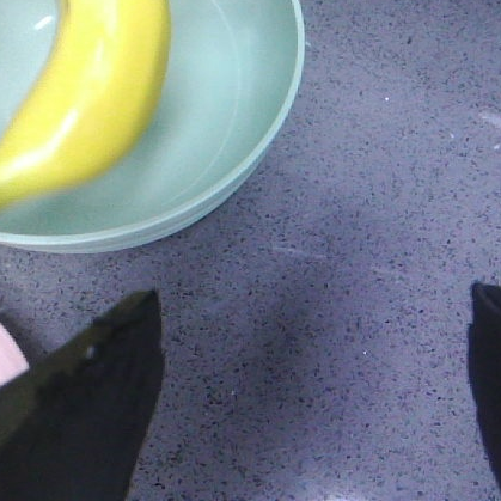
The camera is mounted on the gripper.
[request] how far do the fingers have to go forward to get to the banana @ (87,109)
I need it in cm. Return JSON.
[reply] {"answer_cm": 9.5}
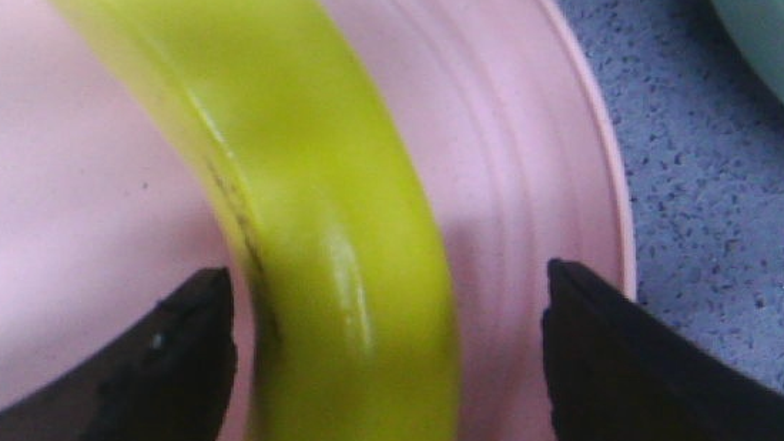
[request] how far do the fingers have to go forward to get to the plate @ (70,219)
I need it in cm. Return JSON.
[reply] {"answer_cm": 3.4}
